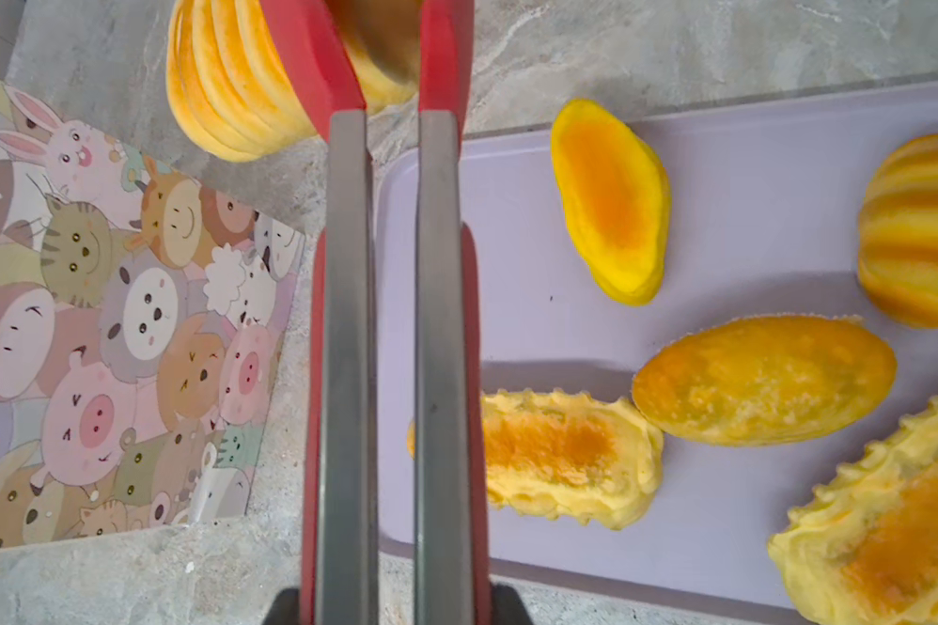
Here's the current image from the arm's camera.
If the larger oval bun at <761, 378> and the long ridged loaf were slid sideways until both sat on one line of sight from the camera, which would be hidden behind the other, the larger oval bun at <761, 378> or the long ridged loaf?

The larger oval bun.

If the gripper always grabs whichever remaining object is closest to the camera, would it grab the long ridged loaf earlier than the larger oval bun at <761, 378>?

Yes.

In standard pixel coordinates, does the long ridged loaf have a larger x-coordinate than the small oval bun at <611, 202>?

No.

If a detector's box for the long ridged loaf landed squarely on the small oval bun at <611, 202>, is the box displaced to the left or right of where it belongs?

Right.

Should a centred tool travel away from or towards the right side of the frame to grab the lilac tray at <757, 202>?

Towards.

